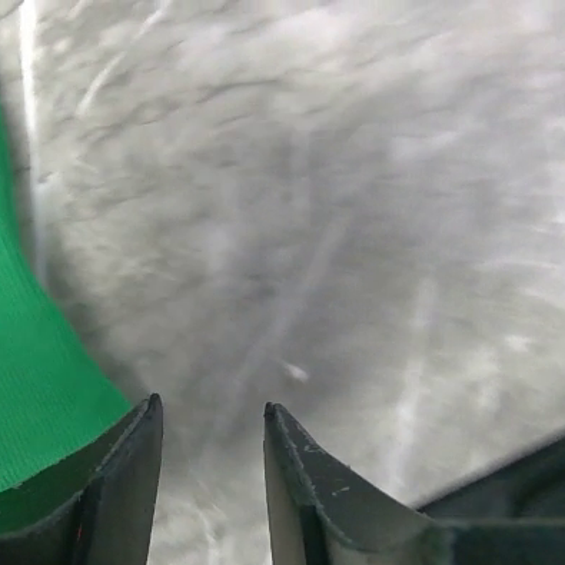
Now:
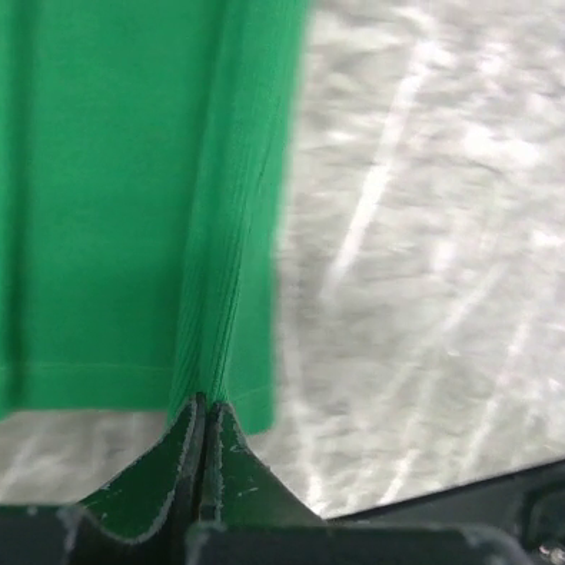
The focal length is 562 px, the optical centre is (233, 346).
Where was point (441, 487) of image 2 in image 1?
hidden
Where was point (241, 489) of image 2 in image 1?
on the gripper
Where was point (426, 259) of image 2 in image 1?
[191, 264]
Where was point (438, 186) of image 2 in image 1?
[159, 154]
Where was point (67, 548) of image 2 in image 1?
on the gripper
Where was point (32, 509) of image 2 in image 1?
on the gripper
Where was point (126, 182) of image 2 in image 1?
out of view
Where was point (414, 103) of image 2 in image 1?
[51, 47]
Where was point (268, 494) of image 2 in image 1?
on the gripper
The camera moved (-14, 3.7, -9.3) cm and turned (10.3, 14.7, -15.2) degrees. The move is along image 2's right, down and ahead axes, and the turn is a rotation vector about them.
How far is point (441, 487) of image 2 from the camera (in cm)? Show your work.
Match in image 1: hidden, so can't triangulate
Depth by eye ≈ 29.3 cm
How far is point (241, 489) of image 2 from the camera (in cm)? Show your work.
Match in image 1: it moves with the camera, so can't triangulate
Depth by eye ≈ 8.7 cm
